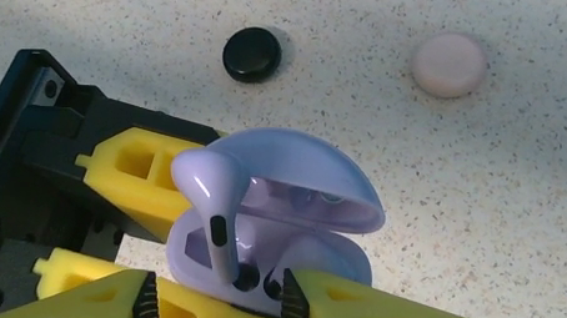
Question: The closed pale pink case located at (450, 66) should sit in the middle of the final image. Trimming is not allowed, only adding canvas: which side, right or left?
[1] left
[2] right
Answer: [2]

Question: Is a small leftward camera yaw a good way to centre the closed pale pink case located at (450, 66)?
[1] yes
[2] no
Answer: [2]

